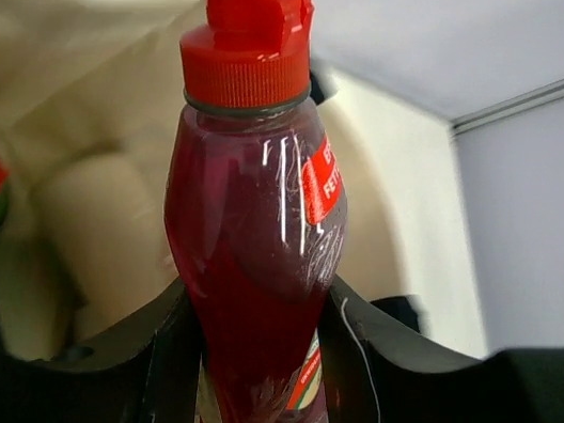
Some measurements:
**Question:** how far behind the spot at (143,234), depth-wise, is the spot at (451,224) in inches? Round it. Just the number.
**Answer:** 22

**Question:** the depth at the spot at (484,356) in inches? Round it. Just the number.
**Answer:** 32

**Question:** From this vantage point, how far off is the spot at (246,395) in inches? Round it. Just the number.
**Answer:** 5

